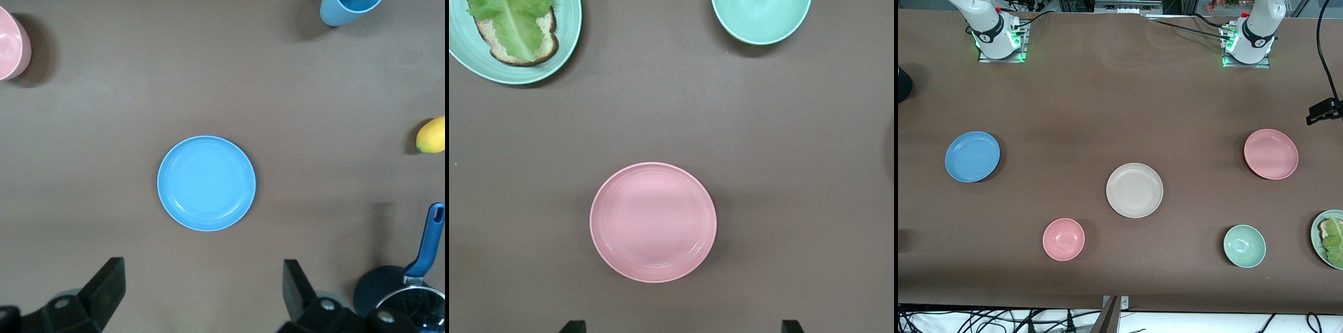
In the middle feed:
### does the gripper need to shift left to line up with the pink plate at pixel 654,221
yes

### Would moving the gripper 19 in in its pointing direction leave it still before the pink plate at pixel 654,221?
no

